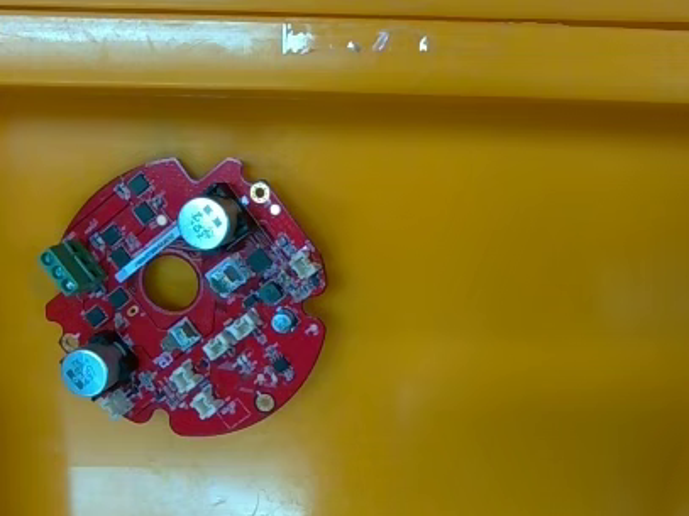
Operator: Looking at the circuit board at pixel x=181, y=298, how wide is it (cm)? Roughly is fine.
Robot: approx. 9 centimetres
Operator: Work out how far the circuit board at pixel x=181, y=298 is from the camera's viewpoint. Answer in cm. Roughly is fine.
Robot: approx. 22 centimetres
